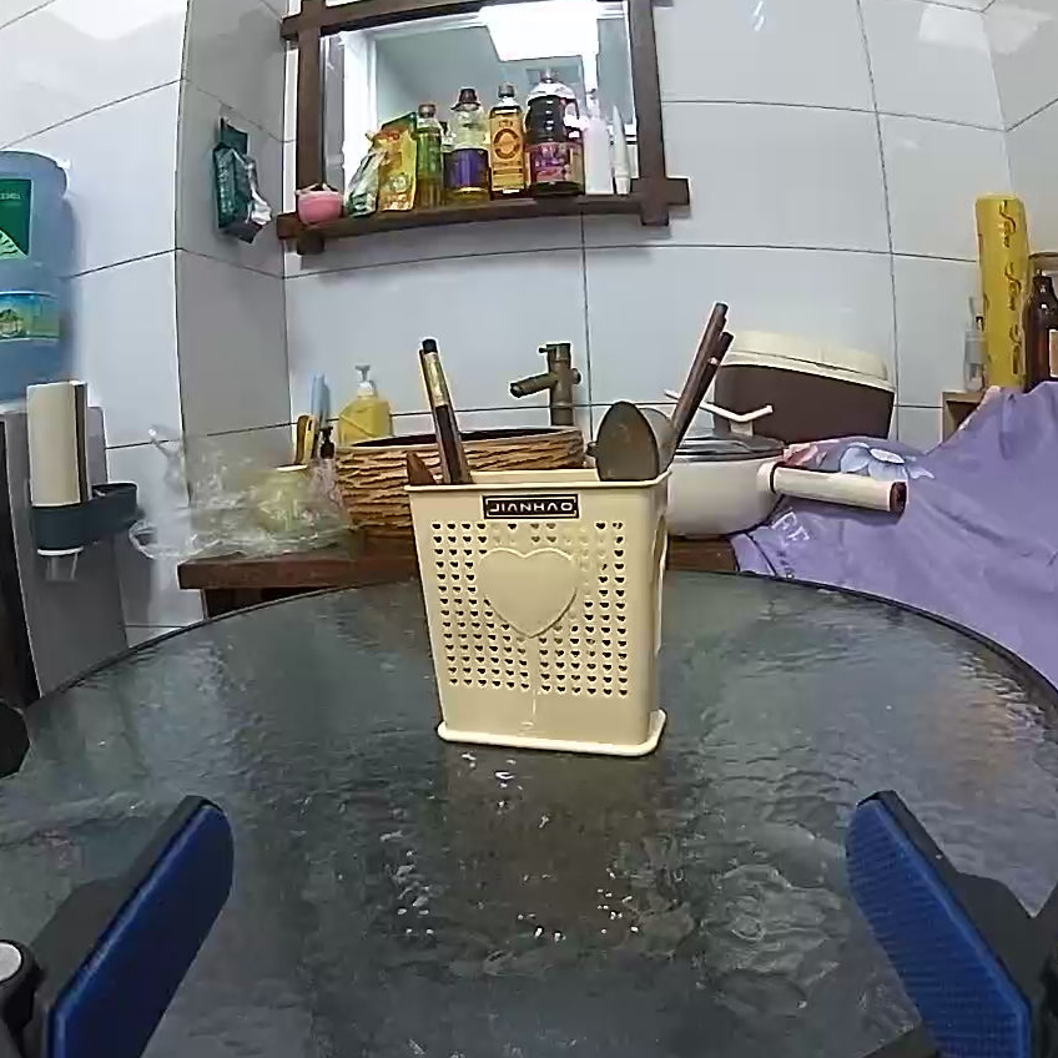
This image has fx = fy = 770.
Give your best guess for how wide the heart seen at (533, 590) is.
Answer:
About 5.4 centimetres.
